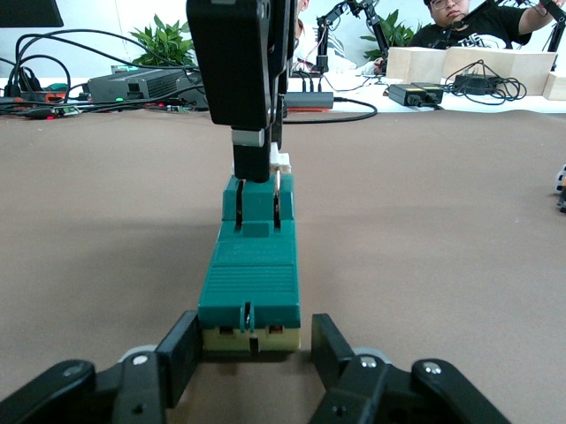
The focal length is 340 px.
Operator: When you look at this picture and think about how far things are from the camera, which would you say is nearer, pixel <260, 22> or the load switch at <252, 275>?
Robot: Pixel <260, 22> sits closer.
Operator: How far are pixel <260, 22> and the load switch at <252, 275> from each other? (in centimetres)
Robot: Looks like 10.5 centimetres.
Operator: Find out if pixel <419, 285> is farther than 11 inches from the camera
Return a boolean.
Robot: False
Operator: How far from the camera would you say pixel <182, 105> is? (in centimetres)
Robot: About 63.4 centimetres.
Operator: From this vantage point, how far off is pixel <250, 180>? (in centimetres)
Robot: Roughly 19.9 centimetres from the viewpoint.
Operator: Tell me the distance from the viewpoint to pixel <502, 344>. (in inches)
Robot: Estimated at 6.1 inches.
